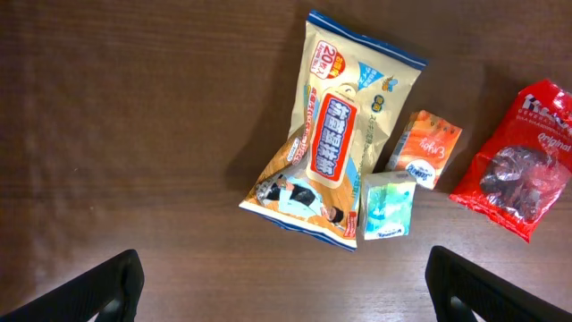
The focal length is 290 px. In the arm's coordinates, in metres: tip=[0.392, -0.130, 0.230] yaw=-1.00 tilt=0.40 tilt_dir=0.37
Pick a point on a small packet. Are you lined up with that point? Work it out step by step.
Small packet: at (430, 137)
Going straight down, the gripper lands at: (269, 181)
Gap right in the picture ≈ 0.175 m
Gap up in the picture ≈ 0.045 m
Picture right, in the arm's axes = (cos(yaw), sin(yaw)) = (cos(-1.00), sin(-1.00)) = (0.540, -0.841)
Picture up, in the arm's axes = (-sin(yaw), cos(yaw)) = (0.841, 0.540)
Move = gap right × picture right + gap up × picture up = 0.175 × (0.540, -0.841) + 0.045 × (0.841, 0.540) = (0.132, -0.123) m
Goal = tip + move = (0.392, -0.130) + (0.132, -0.123) = (0.524, -0.253) m
Length of the move = √(0.132² + (-0.123)²) = 0.180 m
Lined up (within 0.02 m)? 0.180 ≥ 0.02, so no
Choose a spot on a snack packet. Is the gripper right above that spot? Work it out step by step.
Snack packet: at (358, 75)
Going straight down, the gripper lands at: (269, 181)
Gap right in the picture ≈ 0.093 m
Gap up in the picture ≈ 0.109 m
Picture right, in the arm's axes = (cos(yaw), sin(yaw)) = (cos(-1.00), sin(-1.00)) = (0.540, -0.841)
Picture up, in the arm's axes = (-sin(yaw), cos(yaw)) = (0.841, 0.540)
Move = gap right × picture right + gap up × picture up = 0.093 × (0.540, -0.841) + 0.109 × (0.841, 0.540) = (0.142, -0.019) m
Goal = tip + move = (0.392, -0.130) + (0.142, -0.019) = (0.534, -0.149) m
Length of the move = √(0.142² + (-0.019)²) = 0.143 m
Lined up (within 0.02 m)? 0.143 ≥ 0.02, so no
